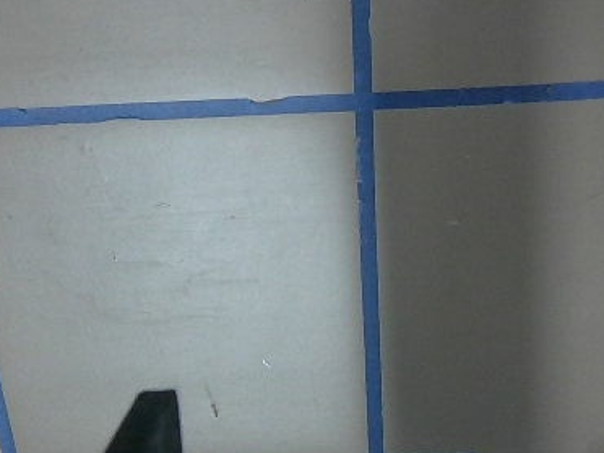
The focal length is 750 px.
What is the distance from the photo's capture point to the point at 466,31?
0.396 m

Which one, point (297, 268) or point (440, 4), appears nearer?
point (440, 4)

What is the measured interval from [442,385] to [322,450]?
8.6cm

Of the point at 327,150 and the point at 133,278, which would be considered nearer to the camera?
the point at 327,150

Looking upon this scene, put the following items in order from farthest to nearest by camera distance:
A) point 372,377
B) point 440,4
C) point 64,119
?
point 372,377
point 64,119
point 440,4

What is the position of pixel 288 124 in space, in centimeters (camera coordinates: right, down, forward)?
(-0.7, -5.6, 41.5)

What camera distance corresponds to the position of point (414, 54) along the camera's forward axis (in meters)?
0.401

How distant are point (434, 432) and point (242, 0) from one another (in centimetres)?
27.9

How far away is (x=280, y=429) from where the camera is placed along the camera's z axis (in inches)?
18.43

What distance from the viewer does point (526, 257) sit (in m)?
0.428

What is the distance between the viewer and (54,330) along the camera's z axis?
1.506ft

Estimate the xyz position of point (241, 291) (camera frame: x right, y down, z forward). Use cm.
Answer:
(-3.6, 3.8, 44.4)

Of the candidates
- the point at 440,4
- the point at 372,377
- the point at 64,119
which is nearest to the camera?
the point at 440,4

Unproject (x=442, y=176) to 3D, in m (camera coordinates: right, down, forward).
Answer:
(0.079, -0.028, 0.418)

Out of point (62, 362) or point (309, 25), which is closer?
point (309, 25)

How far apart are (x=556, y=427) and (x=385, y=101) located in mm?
227

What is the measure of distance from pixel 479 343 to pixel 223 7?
0.793 ft

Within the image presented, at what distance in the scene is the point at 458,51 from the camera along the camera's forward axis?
399mm

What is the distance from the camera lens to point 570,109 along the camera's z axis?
1.323 ft

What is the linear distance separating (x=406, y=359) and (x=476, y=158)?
12.8 cm

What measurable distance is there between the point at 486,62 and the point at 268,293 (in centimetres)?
18.0

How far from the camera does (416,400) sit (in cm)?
45.7

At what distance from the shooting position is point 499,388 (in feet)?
1.480
